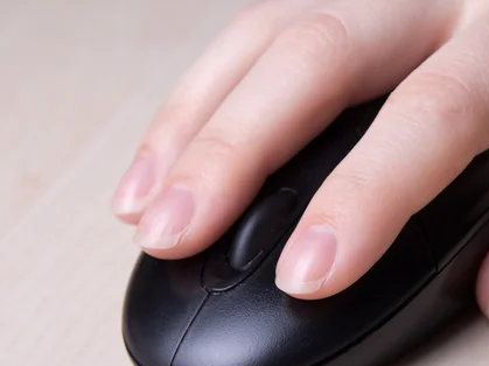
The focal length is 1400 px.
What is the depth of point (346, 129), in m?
0.280
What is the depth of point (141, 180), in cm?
29.2
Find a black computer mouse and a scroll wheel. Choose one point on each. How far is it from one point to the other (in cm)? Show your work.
Black computer mouse: at (357, 325), depth ≈ 25.7 cm
Scroll wheel: at (262, 229), depth ≈ 26.6 cm
Difference in the image plane ≈ 2.5 cm
Depth difference = 26.6 - 25.7 = 0.9 cm
Distance = √(difference in the image plane² + depth difference²) = √(2.5² + 0.9²) = 2.7 cm
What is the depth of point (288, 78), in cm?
28.4
